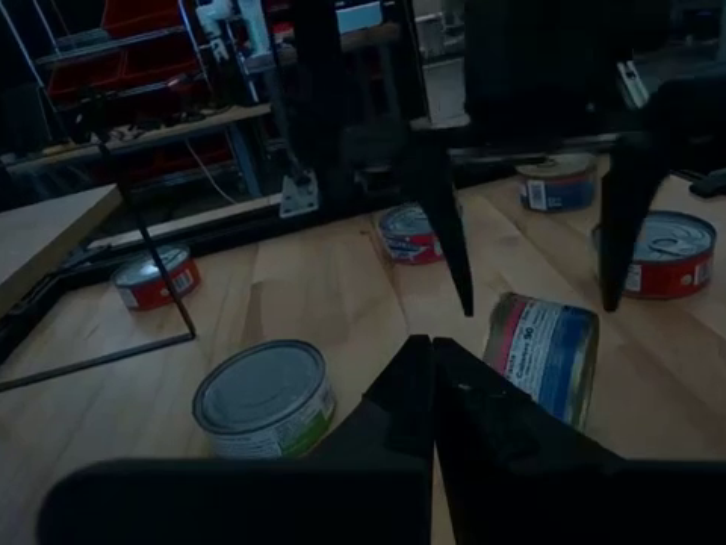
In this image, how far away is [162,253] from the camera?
553 mm

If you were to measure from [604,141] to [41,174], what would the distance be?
3.533m

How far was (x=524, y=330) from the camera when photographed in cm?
21.0

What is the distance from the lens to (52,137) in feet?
11.092

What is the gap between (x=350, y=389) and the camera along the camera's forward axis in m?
0.332

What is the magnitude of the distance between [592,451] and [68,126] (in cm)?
373.0

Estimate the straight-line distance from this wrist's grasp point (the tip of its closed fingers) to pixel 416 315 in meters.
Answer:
0.286

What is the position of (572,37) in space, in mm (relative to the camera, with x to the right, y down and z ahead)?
(73, -82, 167)

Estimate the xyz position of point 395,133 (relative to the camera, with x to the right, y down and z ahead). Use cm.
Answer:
(1.6, -6.5, 22.9)

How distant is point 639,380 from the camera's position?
275 mm

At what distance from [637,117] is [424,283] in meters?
0.245

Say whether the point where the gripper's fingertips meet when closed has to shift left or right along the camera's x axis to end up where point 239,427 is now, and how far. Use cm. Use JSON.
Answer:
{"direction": "left", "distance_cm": 8.7}

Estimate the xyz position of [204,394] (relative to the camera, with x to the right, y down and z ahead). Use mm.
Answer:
(-98, 76, 313)

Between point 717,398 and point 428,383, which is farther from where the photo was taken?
point 717,398

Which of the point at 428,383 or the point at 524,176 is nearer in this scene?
the point at 428,383

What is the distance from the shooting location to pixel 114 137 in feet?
9.635

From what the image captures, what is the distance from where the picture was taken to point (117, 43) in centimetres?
339.4

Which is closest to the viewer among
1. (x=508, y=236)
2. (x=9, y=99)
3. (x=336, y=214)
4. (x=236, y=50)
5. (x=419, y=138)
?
(x=419, y=138)

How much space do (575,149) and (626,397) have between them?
0.145 meters

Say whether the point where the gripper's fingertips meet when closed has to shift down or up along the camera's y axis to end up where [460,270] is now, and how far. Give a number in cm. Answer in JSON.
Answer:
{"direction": "up", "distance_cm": 2.1}

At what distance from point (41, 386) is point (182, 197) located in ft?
10.657

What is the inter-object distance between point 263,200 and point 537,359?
591mm

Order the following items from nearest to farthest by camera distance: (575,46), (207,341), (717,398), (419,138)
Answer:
(575,46) → (419,138) → (717,398) → (207,341)

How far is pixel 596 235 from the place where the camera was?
36.5 centimetres

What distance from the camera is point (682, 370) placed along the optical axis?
274 millimetres

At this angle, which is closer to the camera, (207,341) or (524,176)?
(207,341)

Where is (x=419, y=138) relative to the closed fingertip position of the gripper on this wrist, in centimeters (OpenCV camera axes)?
(1.0, -8.3, 12.3)
